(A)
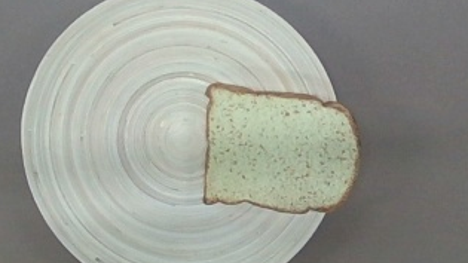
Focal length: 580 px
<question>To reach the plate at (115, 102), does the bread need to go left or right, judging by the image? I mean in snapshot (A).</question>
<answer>Left.</answer>
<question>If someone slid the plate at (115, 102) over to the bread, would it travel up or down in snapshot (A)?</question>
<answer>Down.</answer>
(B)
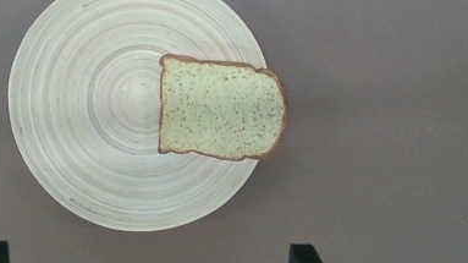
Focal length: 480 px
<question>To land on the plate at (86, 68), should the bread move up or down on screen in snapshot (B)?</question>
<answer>Up.</answer>
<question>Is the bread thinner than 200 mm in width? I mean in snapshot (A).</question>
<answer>Yes.</answer>
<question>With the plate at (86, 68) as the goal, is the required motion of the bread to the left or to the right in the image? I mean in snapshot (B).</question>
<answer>Left.</answer>
